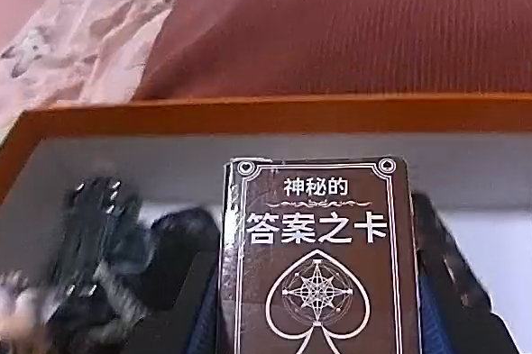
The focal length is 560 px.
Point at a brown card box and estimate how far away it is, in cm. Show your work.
Pixel: (318, 250)
Edge pixels: (221, 291), (415, 288)
Apparent span = sqrt((415 - 221)^2 + (291 - 288)^2) = 194 px
Actual span ≈ 3.9 cm
Depth = focal length * actual span / apparent span = 560 * 3.9 / 194 = 11.3 cm
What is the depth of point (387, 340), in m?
0.10
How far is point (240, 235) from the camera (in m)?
0.11
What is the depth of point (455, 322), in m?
0.09
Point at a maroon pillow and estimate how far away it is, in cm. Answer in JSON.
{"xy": [404, 22], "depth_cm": 29.4}
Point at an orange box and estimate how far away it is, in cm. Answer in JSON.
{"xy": [489, 157], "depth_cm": 21.9}
